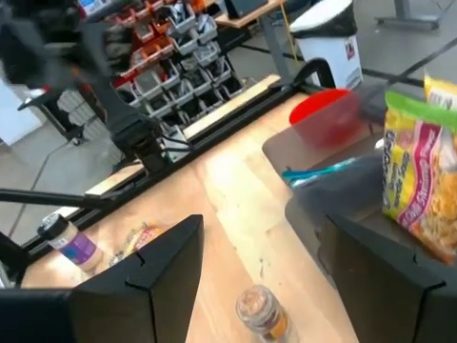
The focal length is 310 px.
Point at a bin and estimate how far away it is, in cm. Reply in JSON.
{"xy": [323, 30], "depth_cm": 192.4}
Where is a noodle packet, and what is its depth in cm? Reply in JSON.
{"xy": [450, 155], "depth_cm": 24.3}
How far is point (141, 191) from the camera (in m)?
0.68
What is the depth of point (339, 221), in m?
0.10
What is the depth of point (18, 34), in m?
0.27
